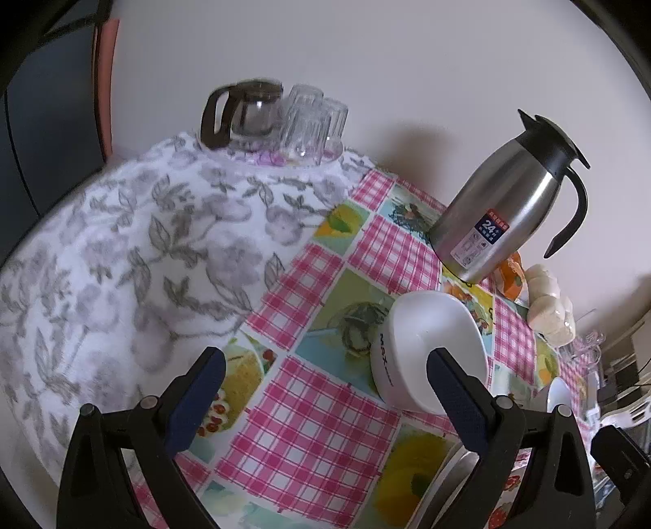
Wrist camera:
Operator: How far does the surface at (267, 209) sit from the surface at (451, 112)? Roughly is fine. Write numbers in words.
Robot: three hundred eighty-five millimetres
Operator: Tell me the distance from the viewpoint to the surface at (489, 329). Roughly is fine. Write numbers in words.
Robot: three hundred three millimetres
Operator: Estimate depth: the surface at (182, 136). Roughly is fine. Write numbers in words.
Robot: three hundred forty-eight millimetres
